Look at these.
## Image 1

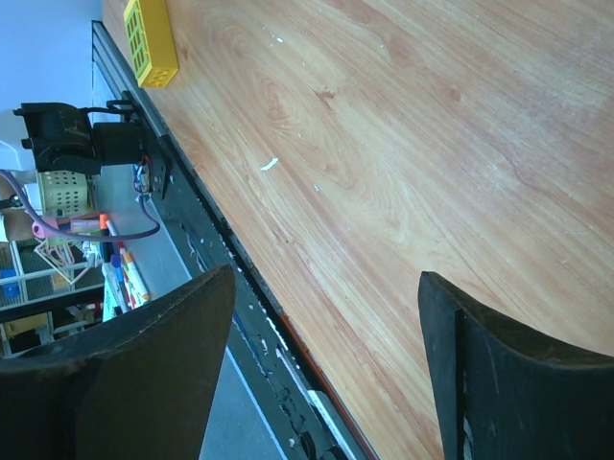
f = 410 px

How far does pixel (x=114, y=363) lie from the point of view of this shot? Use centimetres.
7.5
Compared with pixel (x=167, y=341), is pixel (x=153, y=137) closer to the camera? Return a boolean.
false
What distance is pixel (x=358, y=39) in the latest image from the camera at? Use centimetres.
26.8
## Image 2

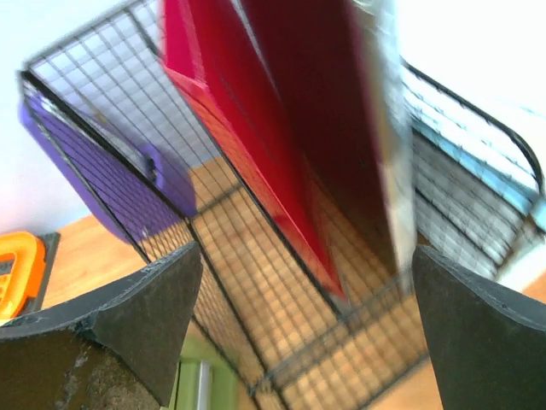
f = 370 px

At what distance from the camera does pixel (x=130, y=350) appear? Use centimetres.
9.2
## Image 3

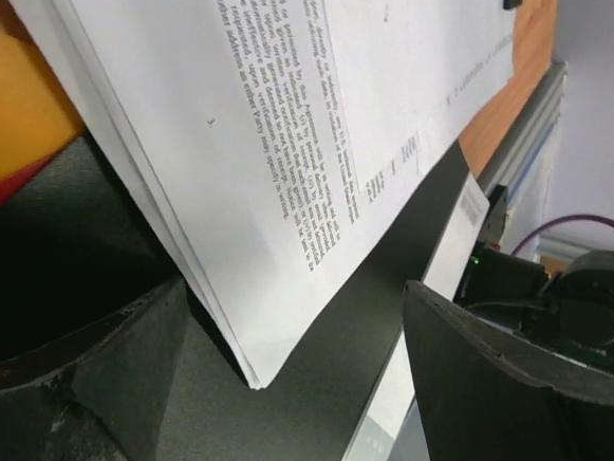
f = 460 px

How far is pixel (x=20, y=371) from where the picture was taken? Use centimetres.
7.4
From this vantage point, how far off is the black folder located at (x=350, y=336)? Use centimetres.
23.0
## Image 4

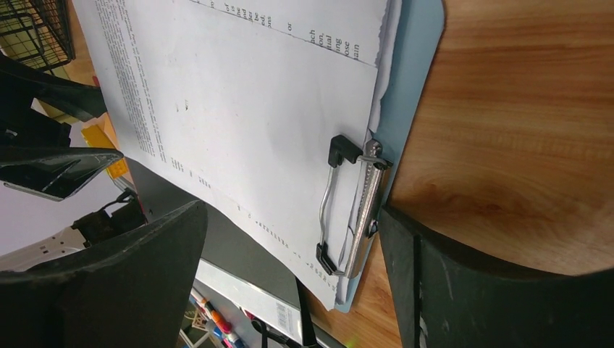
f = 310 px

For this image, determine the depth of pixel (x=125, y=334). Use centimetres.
8.3
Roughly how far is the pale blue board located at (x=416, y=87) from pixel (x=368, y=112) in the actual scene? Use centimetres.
2.2
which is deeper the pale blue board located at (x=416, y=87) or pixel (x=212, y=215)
pixel (x=212, y=215)
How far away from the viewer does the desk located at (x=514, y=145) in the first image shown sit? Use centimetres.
19.7
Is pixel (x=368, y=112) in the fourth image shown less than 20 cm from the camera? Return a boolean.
true
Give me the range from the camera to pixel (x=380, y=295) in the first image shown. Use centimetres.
29.5
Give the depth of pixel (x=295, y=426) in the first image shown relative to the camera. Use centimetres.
42.5
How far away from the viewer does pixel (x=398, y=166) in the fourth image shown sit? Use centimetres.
12.7
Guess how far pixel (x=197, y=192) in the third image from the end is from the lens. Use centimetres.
51.3
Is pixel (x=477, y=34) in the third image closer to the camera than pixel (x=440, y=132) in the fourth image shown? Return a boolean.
false
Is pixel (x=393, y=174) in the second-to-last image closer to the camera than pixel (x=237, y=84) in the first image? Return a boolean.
true
